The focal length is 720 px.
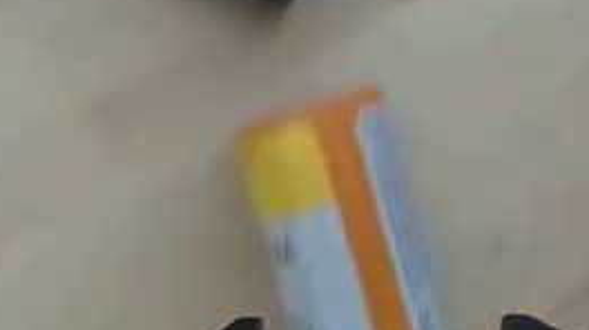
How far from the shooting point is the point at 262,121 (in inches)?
6.69

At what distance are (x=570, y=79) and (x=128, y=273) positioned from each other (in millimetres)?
119

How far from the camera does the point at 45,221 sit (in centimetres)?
16.0

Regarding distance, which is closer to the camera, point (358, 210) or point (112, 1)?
point (358, 210)

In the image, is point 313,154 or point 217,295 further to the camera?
point 217,295

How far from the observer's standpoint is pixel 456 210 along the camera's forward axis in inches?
6.98

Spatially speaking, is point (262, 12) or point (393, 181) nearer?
point (393, 181)

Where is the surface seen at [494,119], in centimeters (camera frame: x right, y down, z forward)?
(5.0, -1.1, 18.0)

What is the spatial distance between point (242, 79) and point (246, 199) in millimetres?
28

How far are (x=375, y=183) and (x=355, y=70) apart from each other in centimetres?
4.4

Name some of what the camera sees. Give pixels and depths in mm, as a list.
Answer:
- orange squeeze bottle (358, 308): 139 mm

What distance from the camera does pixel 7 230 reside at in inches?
6.26

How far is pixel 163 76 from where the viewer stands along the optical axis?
16.7 centimetres

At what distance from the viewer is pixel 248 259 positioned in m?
0.17

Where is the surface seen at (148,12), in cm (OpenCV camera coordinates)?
(-3.3, -3.4, 16.7)

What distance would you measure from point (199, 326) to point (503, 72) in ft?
0.32

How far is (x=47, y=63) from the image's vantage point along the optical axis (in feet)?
0.53

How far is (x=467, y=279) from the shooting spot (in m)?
0.18
